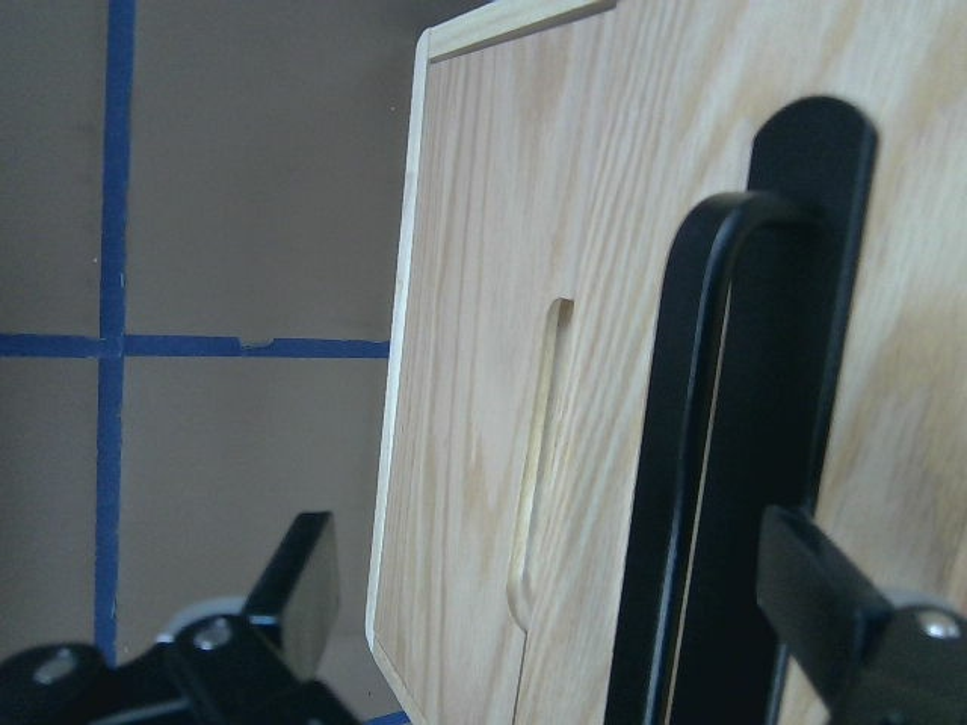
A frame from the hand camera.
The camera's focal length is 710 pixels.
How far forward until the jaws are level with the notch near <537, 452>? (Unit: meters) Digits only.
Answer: 0.088
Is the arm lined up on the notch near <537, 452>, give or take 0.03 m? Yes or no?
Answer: Yes.
